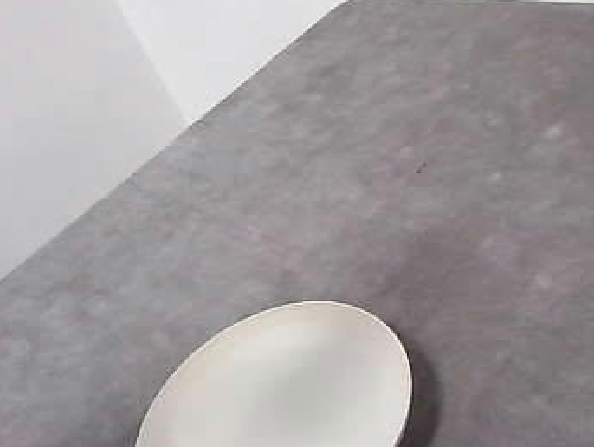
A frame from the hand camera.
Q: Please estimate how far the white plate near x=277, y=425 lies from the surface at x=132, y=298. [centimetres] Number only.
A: 24
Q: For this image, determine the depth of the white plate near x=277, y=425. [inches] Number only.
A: 21
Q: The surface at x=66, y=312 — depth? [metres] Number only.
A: 0.75
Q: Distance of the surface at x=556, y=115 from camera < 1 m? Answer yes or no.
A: yes
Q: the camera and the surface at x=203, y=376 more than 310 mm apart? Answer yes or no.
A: yes
